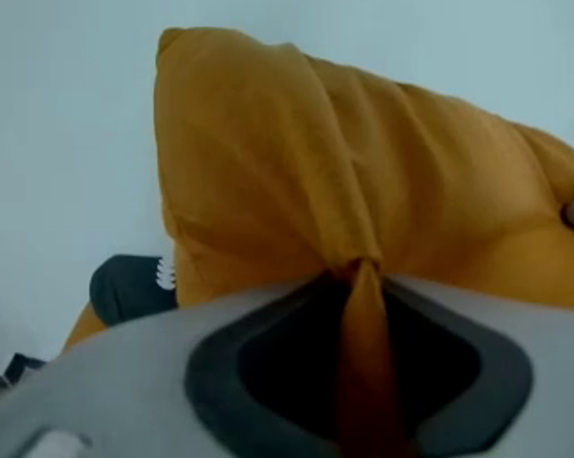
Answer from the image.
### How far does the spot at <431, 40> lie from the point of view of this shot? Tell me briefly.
Estimated at 62.1 cm.

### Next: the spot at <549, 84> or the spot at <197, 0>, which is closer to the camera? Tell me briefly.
It's the spot at <197, 0>.

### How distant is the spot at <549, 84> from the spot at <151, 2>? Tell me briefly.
Somewhere around 162.0 cm.

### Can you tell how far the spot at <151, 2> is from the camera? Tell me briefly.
Roughly 48.1 cm.

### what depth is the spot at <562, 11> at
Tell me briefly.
Somewhere near 56.9 cm.

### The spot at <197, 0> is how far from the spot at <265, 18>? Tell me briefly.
That's roughly 17.9 cm.

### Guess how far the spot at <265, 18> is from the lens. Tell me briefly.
It's 54.6 cm away.

